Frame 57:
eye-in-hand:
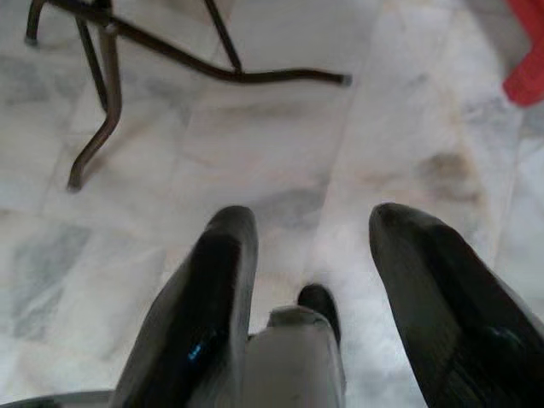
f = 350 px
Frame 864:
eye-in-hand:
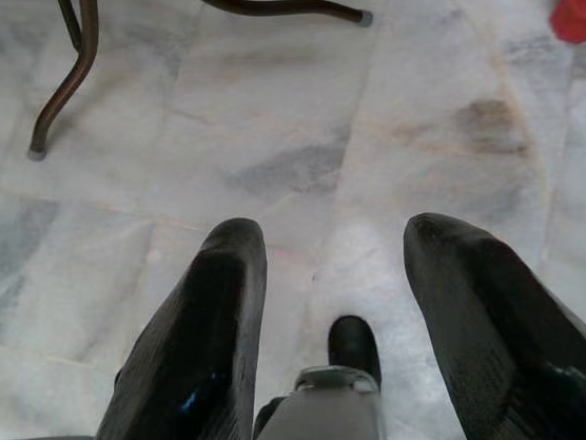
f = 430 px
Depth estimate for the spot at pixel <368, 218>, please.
0.669 meters
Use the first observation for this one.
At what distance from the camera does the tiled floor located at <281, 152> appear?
0.703 meters
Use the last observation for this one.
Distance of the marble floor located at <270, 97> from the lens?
0.729 meters
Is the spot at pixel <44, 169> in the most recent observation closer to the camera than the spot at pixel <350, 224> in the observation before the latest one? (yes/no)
No
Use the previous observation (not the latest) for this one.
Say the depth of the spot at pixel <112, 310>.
0.699 meters
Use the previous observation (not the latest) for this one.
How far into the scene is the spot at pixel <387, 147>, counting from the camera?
0.675 meters
